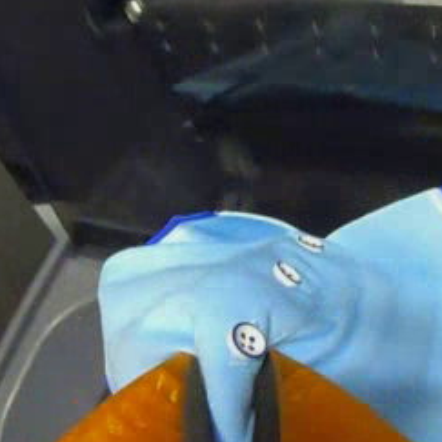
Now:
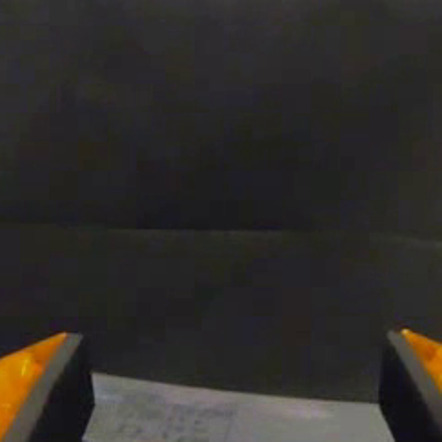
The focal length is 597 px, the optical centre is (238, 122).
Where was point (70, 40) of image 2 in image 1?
out of view
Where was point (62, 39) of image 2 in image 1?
out of view
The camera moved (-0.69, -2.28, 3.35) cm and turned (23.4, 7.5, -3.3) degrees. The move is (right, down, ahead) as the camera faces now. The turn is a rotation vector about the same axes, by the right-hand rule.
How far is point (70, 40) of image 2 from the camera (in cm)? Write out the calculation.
Same point in image 1: out of view, so can't triangulate
Estimated depth ≈ 68.7 cm
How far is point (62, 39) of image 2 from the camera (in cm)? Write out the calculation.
Same point in image 1: out of view, so can't triangulate
Estimated depth ≈ 68.8 cm
